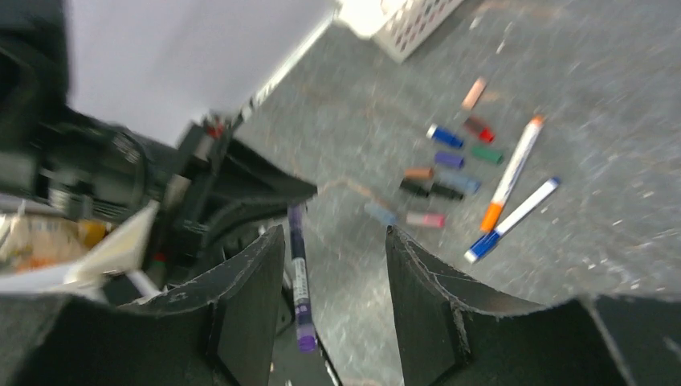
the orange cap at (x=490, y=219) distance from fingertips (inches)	10
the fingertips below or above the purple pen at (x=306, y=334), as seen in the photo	above
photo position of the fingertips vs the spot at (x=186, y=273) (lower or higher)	higher
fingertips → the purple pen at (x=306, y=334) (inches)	3
